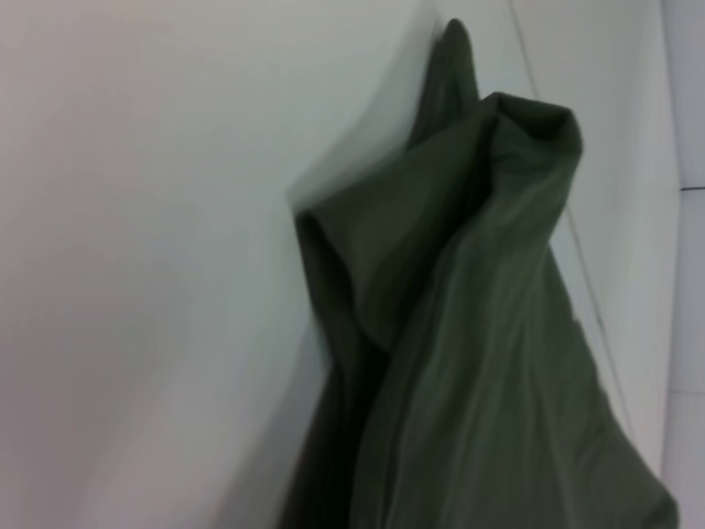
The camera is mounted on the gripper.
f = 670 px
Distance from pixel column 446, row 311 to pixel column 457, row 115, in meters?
It's about 0.095 m.
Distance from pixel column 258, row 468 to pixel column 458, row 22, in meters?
It's about 0.191 m.
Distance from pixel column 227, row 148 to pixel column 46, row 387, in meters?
It's about 0.070 m.
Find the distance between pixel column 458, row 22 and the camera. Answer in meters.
Close to 0.270 m.
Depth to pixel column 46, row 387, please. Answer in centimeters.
I'd estimate 12.0 cm.
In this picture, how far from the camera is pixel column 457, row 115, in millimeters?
That's 267 mm.
